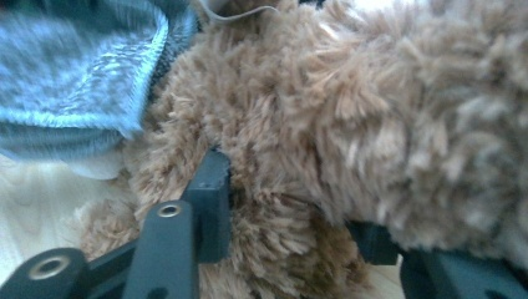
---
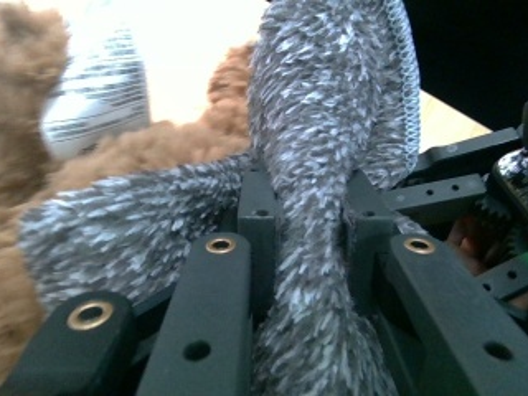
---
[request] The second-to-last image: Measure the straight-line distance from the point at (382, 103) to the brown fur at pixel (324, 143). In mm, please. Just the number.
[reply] 18
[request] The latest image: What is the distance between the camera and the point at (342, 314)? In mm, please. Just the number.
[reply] 82
